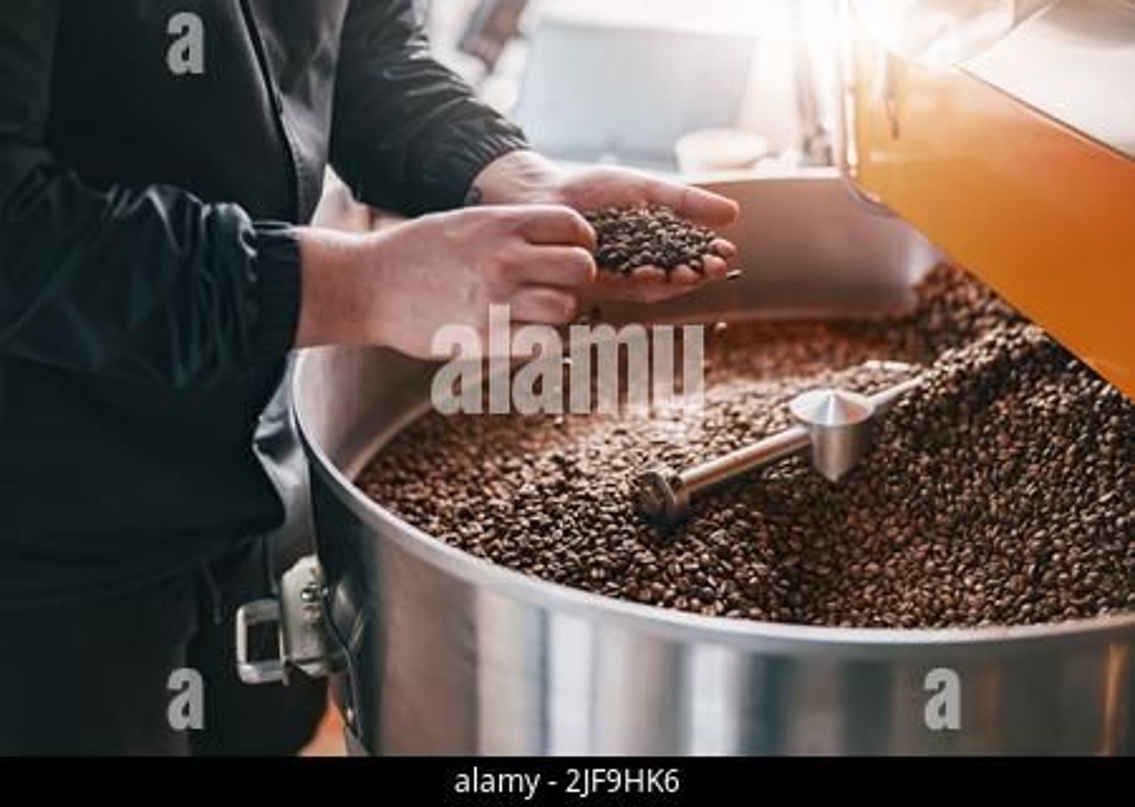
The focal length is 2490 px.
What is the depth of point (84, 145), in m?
1.550
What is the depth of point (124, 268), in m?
1.428
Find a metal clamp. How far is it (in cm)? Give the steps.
Location: (288, 629)
Endpoints: (266, 682), (314, 558)
Span in the image = sqrt((314 - 266)^2 + (682 - 558)^2) = 133 px
Physical span: about 8.5 cm
Depth = focal length * physical span / span in the image = 2490 * 8.5 / 133 = 159.1 cm
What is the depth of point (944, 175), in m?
1.565
